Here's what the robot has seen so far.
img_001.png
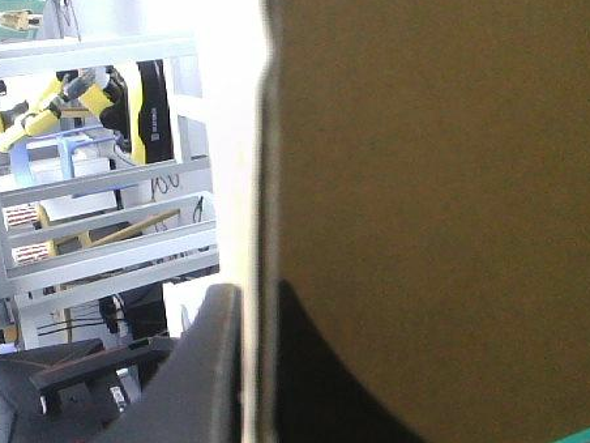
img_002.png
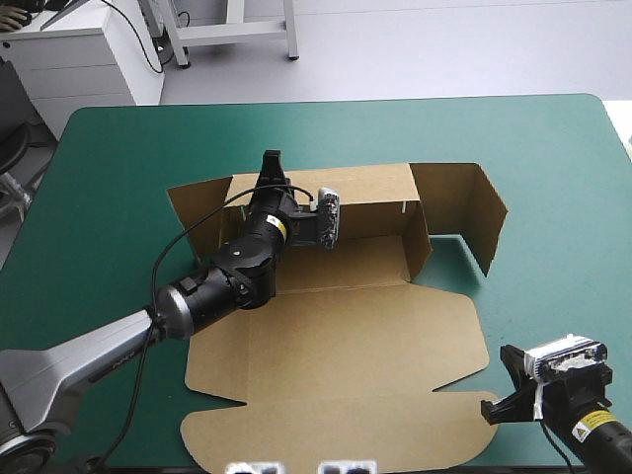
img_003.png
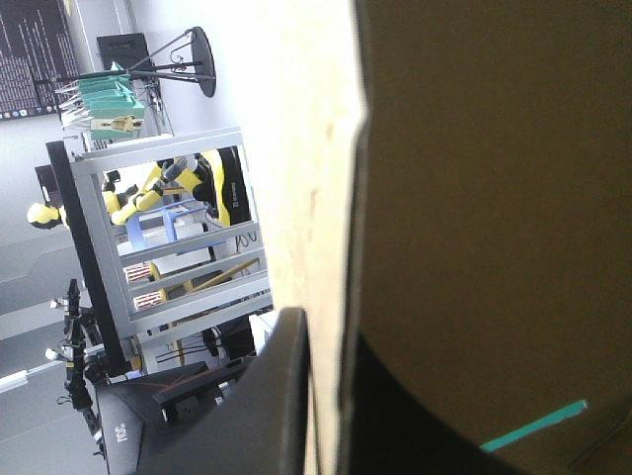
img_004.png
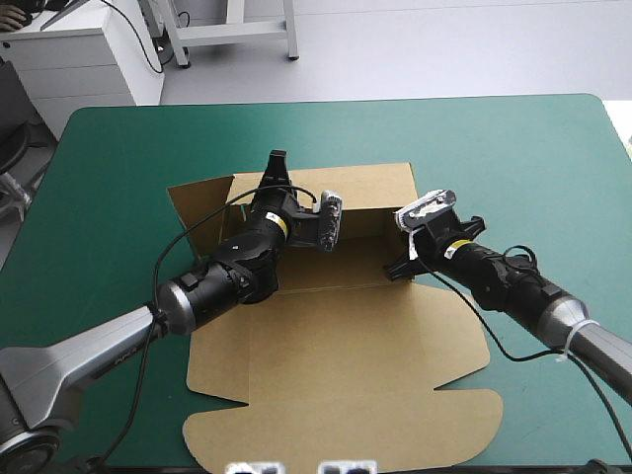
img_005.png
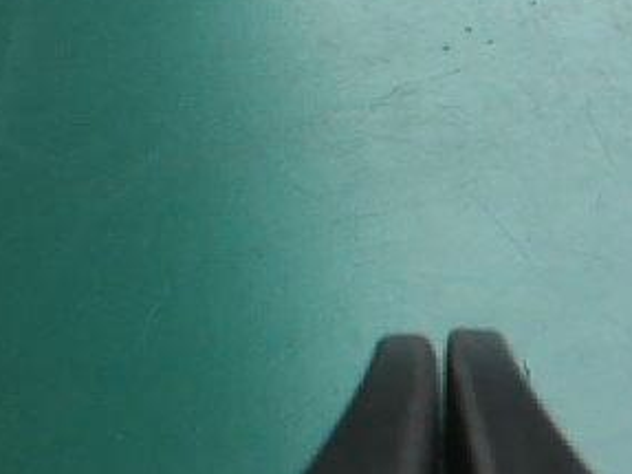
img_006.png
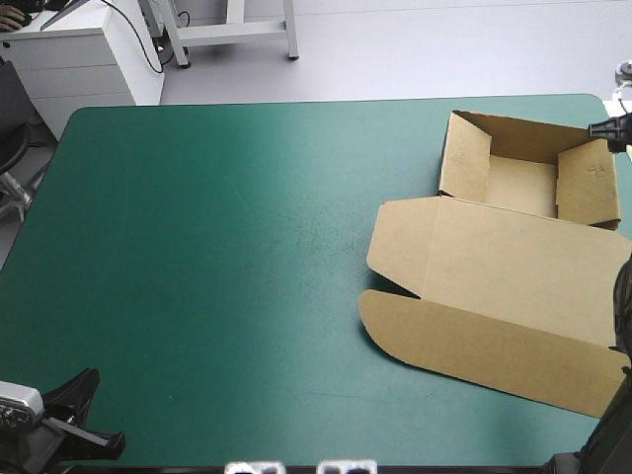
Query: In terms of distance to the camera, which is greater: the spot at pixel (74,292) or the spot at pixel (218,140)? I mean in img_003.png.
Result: The spot at pixel (74,292).
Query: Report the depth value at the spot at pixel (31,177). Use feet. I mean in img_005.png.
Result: 1.2 feet.
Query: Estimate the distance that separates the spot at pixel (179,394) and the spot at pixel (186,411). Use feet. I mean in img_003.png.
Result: 0.2 feet.
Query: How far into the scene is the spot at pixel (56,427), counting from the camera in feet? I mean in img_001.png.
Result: 4.4 feet.
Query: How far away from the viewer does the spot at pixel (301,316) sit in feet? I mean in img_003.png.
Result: 0.4 feet.
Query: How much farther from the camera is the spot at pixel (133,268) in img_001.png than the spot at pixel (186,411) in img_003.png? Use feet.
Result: 1.7 feet.
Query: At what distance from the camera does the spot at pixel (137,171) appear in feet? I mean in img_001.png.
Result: 9.1 feet.
